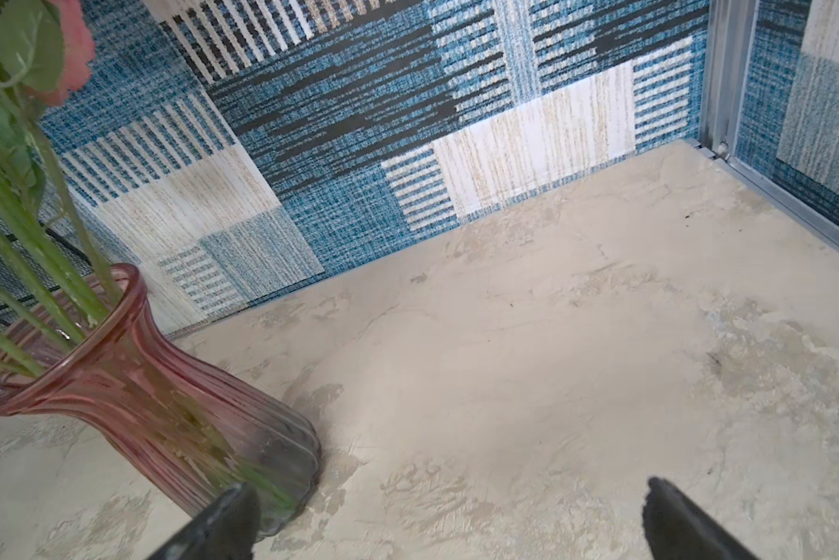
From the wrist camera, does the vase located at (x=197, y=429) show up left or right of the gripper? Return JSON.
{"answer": "left"}
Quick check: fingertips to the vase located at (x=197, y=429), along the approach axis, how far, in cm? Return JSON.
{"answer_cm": 14.1}
